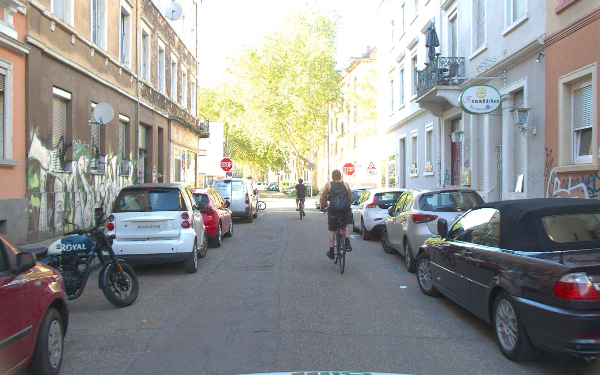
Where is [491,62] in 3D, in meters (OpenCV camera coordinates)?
(5.48, -3.42, 14.87)

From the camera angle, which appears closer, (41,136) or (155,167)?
(41,136)

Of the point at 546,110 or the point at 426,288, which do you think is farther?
the point at 546,110

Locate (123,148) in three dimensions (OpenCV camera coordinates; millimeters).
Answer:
(-6704, -1254, 18700)

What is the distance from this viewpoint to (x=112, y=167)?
1698 centimetres

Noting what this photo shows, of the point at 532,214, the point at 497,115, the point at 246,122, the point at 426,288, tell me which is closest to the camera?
the point at 532,214

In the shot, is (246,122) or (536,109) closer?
(536,109)

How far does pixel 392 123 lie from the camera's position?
2951cm

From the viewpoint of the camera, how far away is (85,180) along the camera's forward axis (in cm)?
1472

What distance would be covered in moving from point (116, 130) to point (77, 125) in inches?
124

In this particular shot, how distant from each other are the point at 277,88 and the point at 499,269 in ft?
188

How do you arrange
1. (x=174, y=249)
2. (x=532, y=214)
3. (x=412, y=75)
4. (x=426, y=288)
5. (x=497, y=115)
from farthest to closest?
(x=412, y=75) > (x=497, y=115) > (x=174, y=249) > (x=426, y=288) > (x=532, y=214)

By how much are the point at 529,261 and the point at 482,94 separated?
1018 cm

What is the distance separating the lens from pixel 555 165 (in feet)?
36.9

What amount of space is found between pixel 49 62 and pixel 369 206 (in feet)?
30.0

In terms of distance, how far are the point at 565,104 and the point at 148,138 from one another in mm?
16595

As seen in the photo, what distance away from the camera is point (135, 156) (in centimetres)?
1930

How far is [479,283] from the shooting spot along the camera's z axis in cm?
532

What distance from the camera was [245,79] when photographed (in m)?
58.1

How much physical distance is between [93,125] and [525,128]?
12.3 m

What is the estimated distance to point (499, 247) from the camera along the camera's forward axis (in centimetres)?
508

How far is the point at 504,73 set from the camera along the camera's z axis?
1398 cm

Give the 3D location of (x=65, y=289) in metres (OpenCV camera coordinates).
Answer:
(-1.98, 0.83, 4.16)
